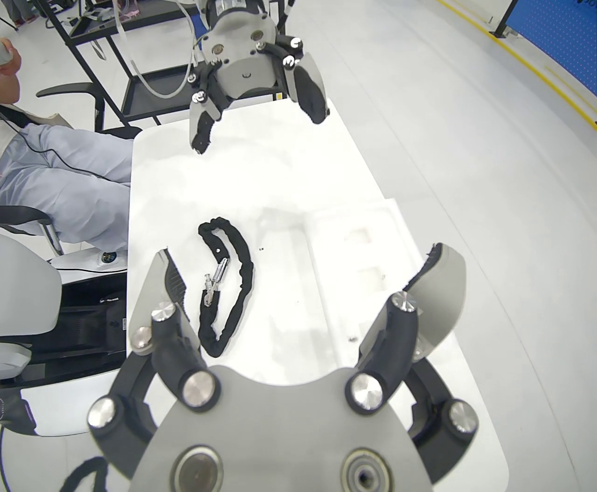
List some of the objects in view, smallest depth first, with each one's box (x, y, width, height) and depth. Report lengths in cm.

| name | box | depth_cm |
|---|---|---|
| black chain lock | [198, 217, 56, 140] | 38.7 |
| white foam tray | [305, 199, 118, 168] | 43.6 |
| black metal cart | [36, 0, 243, 127] | 101.2 |

